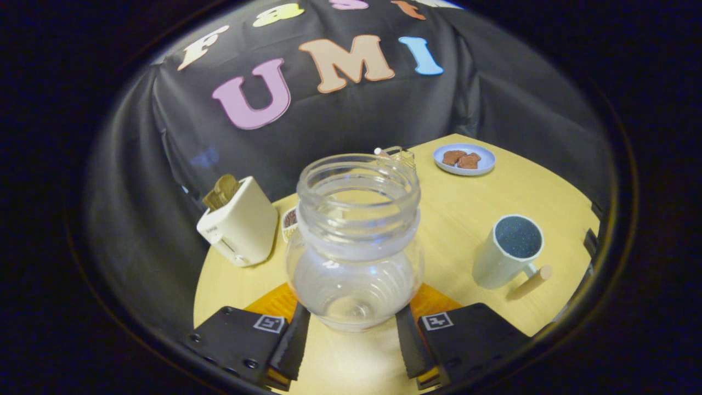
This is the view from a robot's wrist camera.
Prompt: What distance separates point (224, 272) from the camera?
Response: Roughly 35.2 centimetres from the viewpoint.

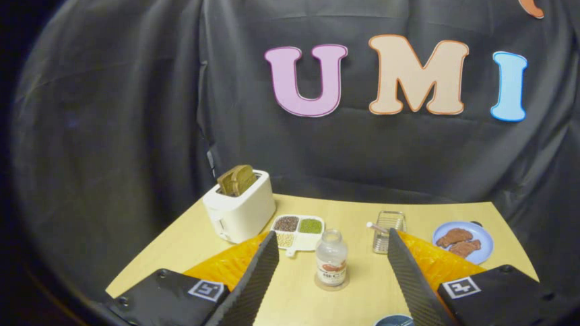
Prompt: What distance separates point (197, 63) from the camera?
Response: Roughly 78.6 centimetres from the viewpoint.

